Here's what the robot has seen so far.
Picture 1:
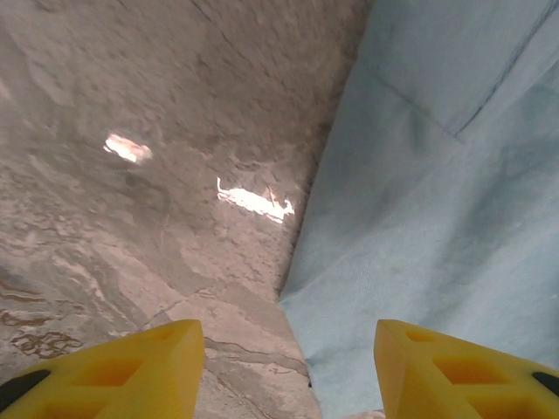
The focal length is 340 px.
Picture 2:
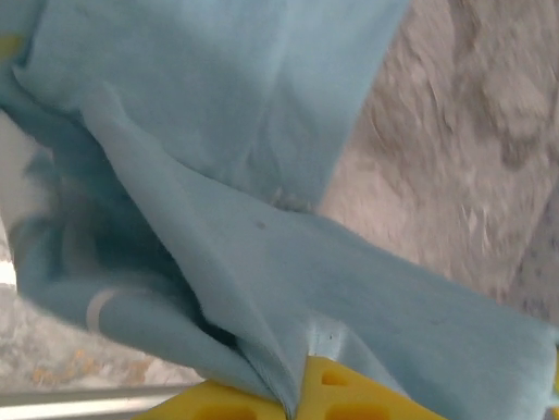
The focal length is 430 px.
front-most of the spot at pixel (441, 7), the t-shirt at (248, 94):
The t-shirt at (248, 94).
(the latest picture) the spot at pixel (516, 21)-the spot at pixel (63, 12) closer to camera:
The spot at pixel (63, 12).
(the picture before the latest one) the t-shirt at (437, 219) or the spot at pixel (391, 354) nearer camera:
The spot at pixel (391, 354).
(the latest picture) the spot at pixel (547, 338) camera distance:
195 millimetres.
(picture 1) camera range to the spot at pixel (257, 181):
107 millimetres.
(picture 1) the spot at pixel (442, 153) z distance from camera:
108 millimetres.
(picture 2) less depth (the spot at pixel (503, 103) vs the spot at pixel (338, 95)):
The spot at pixel (338, 95).
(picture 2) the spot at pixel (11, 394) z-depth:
222 millimetres.
